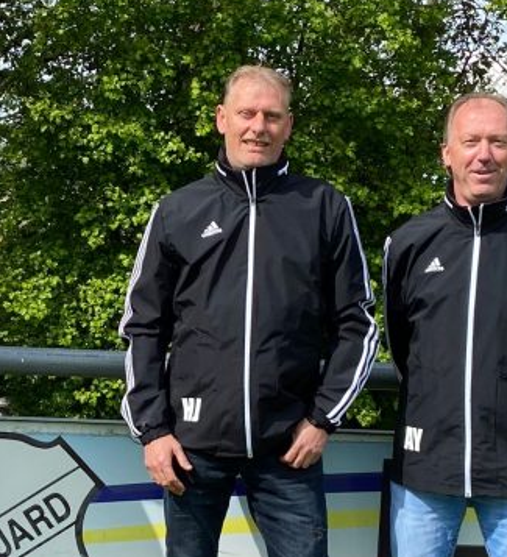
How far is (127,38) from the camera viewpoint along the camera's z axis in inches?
538

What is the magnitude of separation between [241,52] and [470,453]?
10976 mm

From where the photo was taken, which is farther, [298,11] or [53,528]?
[298,11]

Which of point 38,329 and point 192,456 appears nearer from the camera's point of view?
point 192,456

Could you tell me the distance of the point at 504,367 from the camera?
3579mm

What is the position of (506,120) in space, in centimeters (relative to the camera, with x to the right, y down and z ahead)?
(79, -49, 375)

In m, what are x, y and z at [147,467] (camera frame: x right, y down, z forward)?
(-0.34, 0.61, 3.65)

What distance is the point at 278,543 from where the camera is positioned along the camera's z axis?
11.7 feet

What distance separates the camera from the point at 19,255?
13.6 metres

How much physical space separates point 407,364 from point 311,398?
411 millimetres

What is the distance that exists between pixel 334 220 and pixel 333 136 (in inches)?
407

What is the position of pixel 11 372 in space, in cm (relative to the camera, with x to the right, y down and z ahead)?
(-85, 33, 393)

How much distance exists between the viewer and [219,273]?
139 inches

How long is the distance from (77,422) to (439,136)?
11262 mm

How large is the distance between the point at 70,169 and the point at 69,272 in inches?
51.7

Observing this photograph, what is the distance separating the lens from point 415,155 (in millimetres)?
14561

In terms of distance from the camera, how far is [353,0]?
1399cm

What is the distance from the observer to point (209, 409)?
347 centimetres

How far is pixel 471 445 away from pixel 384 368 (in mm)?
581

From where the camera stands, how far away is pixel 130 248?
1399cm

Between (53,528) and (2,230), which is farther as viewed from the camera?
(2,230)
